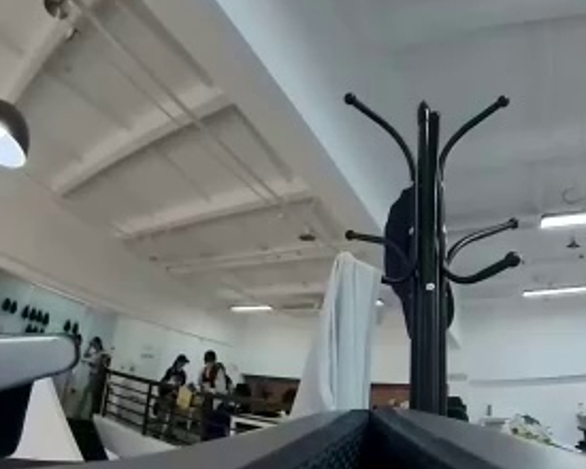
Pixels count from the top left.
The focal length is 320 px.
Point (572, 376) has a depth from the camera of 3.831 meters.
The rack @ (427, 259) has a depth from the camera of 0.439 meters.
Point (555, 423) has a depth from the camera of 3.720 meters.
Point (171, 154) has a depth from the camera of 4.057 meters.
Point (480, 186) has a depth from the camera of 3.388 meters.
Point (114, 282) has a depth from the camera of 6.019 meters.
